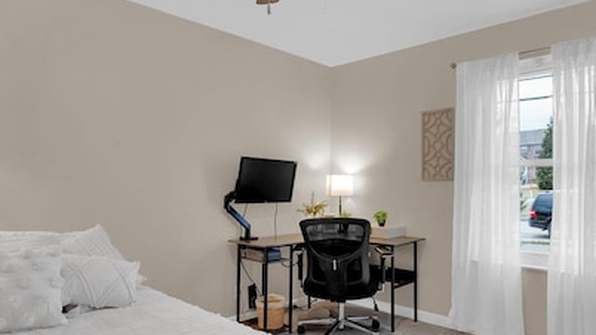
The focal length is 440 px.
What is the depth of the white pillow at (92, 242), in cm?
266.8
